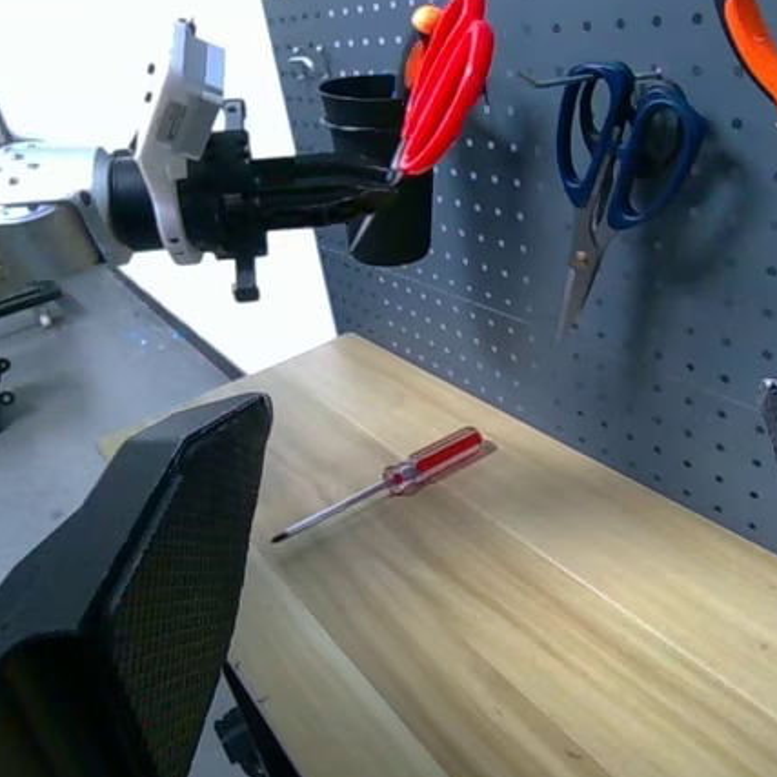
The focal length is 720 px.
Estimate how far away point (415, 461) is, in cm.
55.6
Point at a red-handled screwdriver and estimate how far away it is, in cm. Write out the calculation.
Pixel: (459, 448)
Edges: (294, 536), (481, 435)
Span in pixels = √((481 - 294)² + (536 - 435)²) = 213 px
Actual span ≈ 16.5 cm
Depth = focal length · actual span / span in pixels = 720 · 16.5 / 213 = 55.8 cm
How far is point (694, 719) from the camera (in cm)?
35.0
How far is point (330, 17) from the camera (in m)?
0.588
